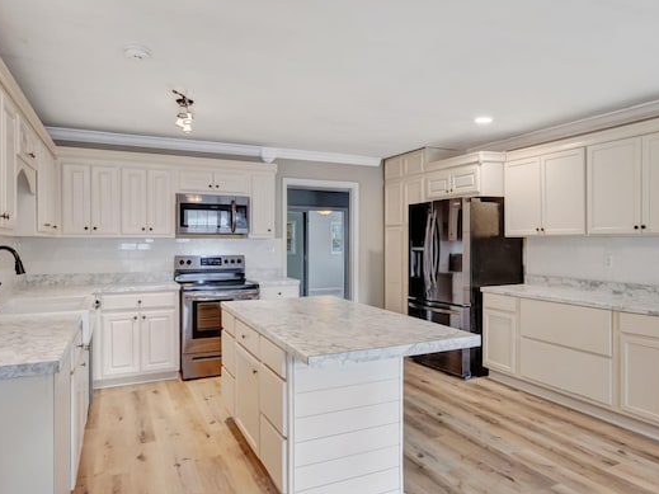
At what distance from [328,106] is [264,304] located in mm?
1551

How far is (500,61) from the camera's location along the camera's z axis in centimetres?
252

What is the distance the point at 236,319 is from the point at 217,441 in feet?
2.63

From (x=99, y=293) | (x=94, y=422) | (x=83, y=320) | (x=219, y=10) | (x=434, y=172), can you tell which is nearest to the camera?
(x=219, y=10)

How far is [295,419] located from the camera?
207 centimetres

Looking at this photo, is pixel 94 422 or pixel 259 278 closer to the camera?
pixel 94 422

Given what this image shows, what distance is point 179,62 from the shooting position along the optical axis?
104 inches

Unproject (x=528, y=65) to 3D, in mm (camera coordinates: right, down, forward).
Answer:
(1149, -1046, 2566)

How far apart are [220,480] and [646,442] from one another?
266 cm

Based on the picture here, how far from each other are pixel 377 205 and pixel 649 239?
9.86 feet

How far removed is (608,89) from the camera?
9.67ft

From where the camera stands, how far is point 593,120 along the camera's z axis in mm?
3617

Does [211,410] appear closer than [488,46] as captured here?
No

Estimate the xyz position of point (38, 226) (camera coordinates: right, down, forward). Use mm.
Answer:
(-2070, -147, 3346)

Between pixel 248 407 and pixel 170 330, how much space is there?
1.87 m

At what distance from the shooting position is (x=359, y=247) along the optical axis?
5.65 meters

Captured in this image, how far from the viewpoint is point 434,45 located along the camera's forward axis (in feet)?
7.65

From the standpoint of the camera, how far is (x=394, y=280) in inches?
211

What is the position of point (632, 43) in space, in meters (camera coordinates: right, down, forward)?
(1.55, -1.04, 2.25)

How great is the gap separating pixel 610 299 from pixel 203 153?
4.01 m

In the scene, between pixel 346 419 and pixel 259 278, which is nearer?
pixel 346 419

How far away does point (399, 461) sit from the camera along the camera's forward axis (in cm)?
228

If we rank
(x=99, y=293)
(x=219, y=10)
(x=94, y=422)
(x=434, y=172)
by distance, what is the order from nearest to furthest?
(x=219, y=10) → (x=94, y=422) → (x=99, y=293) → (x=434, y=172)
